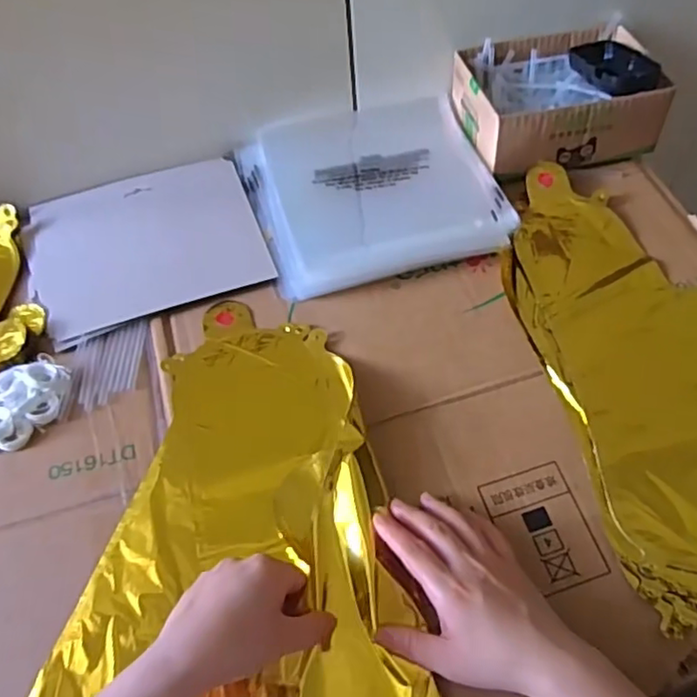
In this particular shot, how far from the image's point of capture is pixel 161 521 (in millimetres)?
459

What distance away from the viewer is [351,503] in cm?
43.3

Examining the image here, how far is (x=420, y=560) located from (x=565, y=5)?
0.585 m

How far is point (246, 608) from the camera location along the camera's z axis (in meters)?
0.356

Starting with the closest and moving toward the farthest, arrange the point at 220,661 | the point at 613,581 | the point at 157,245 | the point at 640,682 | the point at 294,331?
the point at 220,661 < the point at 640,682 < the point at 613,581 < the point at 294,331 < the point at 157,245

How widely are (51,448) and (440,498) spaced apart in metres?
0.308

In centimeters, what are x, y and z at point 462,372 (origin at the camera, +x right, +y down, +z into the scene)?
(9.7, 2.2, 51.8)

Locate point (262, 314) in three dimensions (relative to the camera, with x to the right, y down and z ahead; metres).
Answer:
(-0.074, -0.027, 0.563)

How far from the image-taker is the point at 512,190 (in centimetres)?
62.7

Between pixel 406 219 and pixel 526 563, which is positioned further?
pixel 406 219

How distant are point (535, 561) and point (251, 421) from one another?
0.241 m

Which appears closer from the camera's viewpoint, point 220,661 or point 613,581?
point 220,661

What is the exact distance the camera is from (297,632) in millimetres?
374

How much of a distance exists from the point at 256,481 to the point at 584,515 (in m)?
0.246

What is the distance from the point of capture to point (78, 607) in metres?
0.428

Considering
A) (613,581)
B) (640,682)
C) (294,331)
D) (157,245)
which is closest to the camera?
(640,682)

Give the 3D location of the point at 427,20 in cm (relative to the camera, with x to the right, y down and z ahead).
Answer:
(8.4, -33.0, 66.8)

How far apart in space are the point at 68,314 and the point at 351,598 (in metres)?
0.357

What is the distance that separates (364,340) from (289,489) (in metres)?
0.153

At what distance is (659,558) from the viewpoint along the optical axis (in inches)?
16.42

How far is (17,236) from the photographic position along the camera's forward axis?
637 mm

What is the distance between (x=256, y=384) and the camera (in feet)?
1.703

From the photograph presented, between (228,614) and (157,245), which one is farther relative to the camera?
(157,245)
